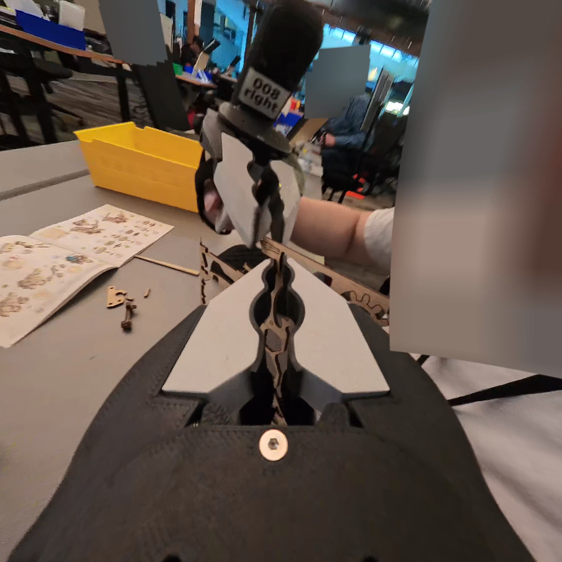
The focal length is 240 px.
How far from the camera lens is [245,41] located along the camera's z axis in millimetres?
4874

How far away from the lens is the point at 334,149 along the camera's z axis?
191.1 cm

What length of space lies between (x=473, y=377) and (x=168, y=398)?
267mm

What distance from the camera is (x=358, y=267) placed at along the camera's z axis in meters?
1.991

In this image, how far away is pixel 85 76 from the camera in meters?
4.532

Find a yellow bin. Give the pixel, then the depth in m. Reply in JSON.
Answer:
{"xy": [137, 158], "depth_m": 0.467}

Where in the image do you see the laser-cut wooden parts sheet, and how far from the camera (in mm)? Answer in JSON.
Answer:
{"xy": [356, 289], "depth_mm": 114}

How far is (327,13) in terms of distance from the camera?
4.544m

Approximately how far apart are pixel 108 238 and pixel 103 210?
10.3 cm

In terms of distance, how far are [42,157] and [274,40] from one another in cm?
67.9

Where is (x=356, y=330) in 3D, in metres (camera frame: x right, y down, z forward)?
(0.027, 0.017, 0.083)

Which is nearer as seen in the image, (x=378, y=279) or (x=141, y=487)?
(x=141, y=487)

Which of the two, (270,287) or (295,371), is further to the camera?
(270,287)

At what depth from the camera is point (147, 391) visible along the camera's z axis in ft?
0.212

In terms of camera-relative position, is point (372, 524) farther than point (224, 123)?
No

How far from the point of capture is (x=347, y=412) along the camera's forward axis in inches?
2.33

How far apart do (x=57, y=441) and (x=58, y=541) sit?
0.755 ft

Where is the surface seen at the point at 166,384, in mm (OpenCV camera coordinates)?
(-32, 29, 67)

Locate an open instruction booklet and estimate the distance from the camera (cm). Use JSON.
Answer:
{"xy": [61, 258], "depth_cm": 31.8}

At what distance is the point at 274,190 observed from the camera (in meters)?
0.184

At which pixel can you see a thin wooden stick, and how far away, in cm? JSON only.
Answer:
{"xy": [167, 264], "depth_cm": 38.4}

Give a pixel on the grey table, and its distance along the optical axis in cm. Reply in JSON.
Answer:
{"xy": [61, 380], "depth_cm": 22.5}
